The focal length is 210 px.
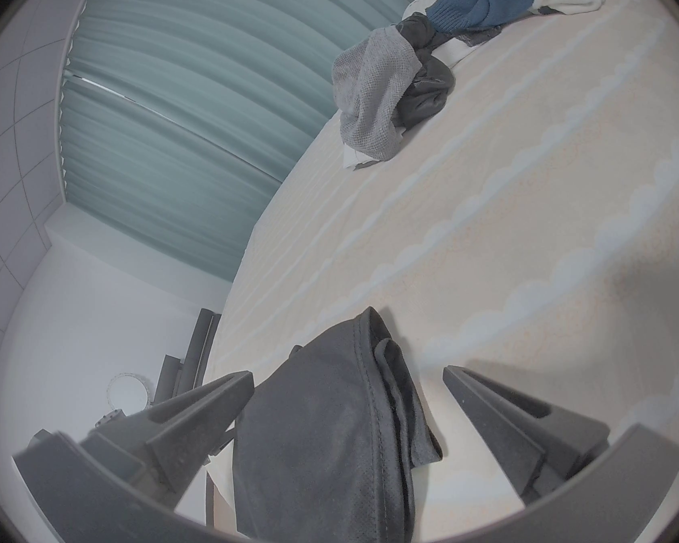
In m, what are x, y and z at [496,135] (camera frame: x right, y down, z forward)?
(0.125, -0.108, 0.122)

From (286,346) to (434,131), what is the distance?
0.321 metres

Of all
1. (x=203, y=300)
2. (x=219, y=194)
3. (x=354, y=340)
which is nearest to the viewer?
(x=354, y=340)

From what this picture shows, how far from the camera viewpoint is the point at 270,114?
3.713 feet

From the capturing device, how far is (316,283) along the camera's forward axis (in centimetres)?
26.8

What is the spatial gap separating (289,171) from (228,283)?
1727mm

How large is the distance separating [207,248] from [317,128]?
1688 mm

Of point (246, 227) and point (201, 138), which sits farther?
point (246, 227)

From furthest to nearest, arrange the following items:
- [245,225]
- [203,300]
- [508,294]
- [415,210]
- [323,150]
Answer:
[203,300] → [245,225] → [323,150] → [415,210] → [508,294]

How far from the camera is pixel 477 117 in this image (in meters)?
0.144

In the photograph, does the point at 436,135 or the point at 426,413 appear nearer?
the point at 426,413

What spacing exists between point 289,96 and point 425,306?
1498mm

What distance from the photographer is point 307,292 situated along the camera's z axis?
28.1 cm

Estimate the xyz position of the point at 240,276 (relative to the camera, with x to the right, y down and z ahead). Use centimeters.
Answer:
(-47.5, 2.6, 94.9)

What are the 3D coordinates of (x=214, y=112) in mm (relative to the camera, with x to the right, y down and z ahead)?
(-853, -1072, 1065)

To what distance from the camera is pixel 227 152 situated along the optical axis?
1303mm

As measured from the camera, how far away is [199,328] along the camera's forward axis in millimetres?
2058

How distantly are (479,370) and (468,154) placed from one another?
0.528 ft

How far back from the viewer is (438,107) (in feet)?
0.642

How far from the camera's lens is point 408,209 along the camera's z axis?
0.590 ft

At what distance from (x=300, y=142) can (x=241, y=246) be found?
48.73 inches

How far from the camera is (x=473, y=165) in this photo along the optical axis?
0.135 metres

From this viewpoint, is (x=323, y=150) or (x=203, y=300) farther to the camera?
(x=203, y=300)
